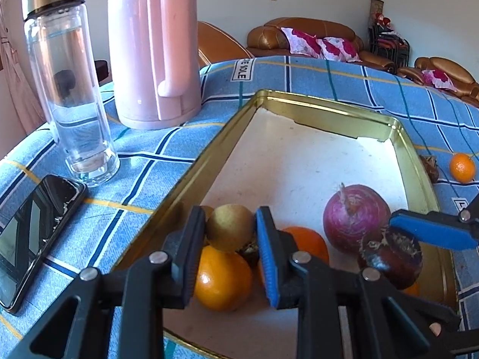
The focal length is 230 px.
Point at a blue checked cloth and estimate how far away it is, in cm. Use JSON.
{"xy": [145, 162], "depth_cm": 24.7}
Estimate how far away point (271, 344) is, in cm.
10.0
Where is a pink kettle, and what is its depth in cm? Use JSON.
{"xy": [153, 48], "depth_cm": 23.9}
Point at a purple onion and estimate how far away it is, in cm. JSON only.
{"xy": [356, 219], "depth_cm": 12.5}
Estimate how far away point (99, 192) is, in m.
0.209
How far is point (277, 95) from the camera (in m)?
0.294
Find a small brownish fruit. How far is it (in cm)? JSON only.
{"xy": [230, 225], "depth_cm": 11.0}
